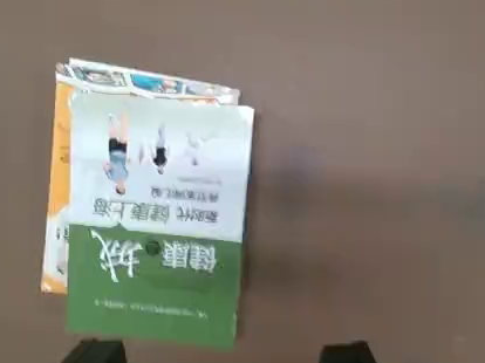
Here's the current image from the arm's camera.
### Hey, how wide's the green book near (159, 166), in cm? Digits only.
17.3

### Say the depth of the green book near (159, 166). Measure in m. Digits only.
0.437

